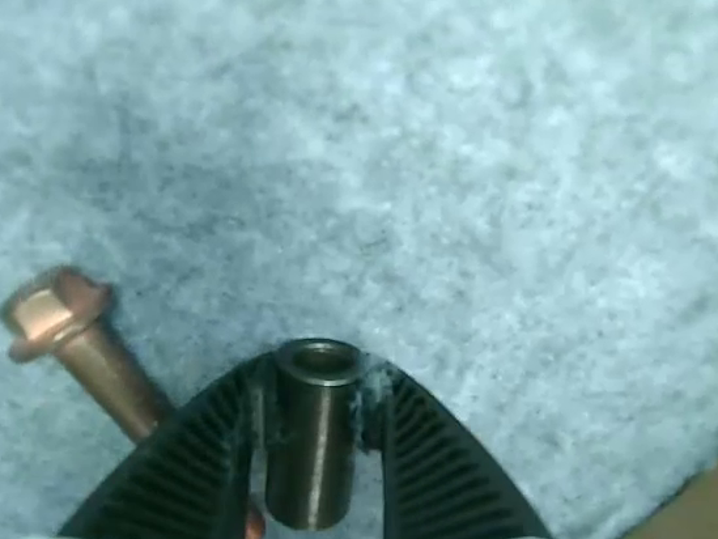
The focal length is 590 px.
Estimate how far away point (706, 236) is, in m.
0.108
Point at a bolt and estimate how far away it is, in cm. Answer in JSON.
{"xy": [51, 315], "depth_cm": 10.2}
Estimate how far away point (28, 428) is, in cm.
13.0
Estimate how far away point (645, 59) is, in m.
0.096
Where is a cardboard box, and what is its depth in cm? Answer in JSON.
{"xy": [699, 538], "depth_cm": 12.1}
